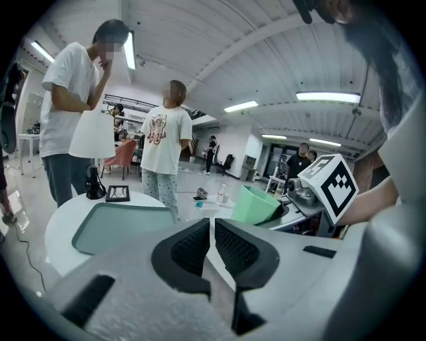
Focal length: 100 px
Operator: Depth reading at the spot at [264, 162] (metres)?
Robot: 5.40
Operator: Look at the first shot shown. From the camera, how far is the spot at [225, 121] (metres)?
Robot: 4.84
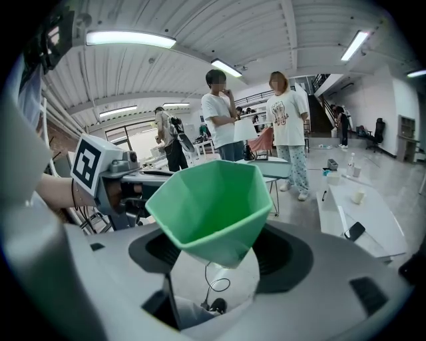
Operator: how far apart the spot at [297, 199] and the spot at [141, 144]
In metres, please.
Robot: 5.52
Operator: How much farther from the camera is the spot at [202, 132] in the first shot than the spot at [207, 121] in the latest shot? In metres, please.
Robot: 5.01
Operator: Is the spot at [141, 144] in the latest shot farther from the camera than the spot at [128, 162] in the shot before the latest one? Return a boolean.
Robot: true
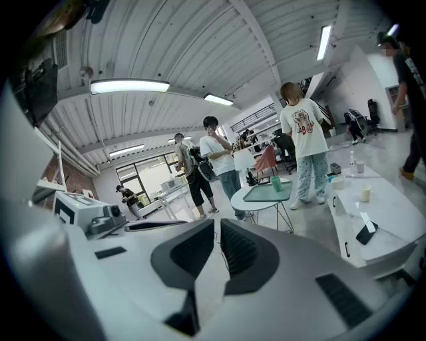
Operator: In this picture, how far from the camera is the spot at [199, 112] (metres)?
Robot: 3.33
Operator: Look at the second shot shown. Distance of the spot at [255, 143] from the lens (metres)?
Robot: 2.54
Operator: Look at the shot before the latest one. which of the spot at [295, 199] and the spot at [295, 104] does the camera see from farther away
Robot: spot at [295, 199]
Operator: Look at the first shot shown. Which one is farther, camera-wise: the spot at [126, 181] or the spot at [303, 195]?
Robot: spot at [126, 181]
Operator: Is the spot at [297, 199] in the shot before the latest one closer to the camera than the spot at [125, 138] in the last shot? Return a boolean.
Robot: true
